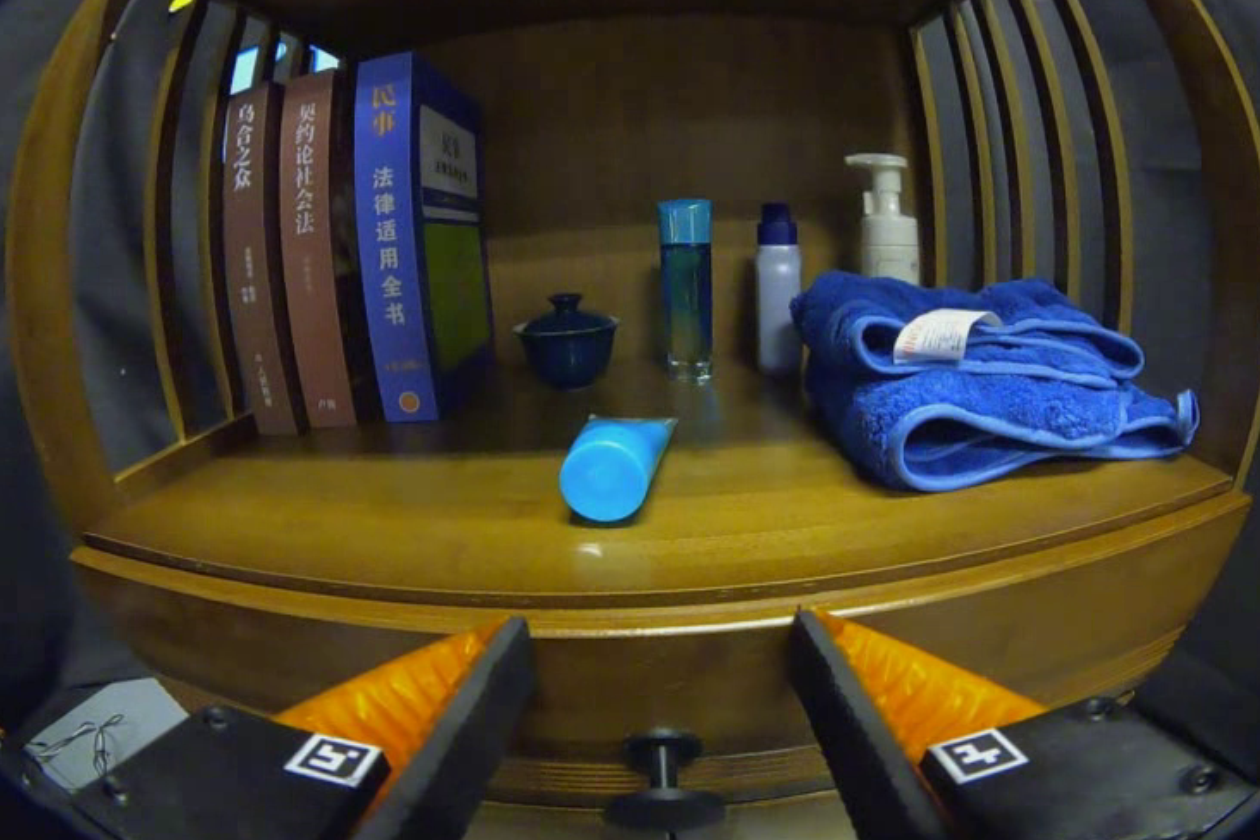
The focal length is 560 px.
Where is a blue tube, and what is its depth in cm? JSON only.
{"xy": [617, 467], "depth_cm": 18.8}
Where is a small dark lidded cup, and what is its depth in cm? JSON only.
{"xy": [568, 339], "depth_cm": 36.8}
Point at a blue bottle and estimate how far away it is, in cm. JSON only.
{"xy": [684, 284], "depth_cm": 38.7}
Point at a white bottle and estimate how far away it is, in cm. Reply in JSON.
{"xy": [775, 284], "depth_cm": 39.2}
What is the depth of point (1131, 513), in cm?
15.6
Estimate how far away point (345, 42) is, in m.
0.347
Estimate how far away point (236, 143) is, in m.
0.243
